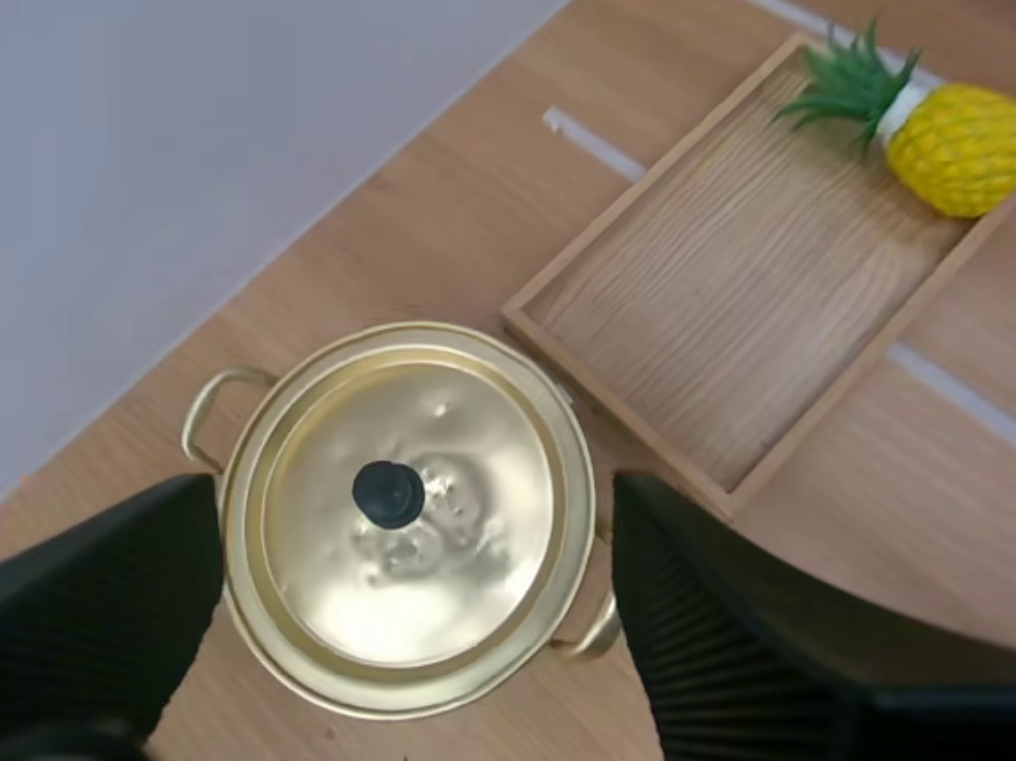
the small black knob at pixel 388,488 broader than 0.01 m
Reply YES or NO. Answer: YES
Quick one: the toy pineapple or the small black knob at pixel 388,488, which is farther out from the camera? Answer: the toy pineapple
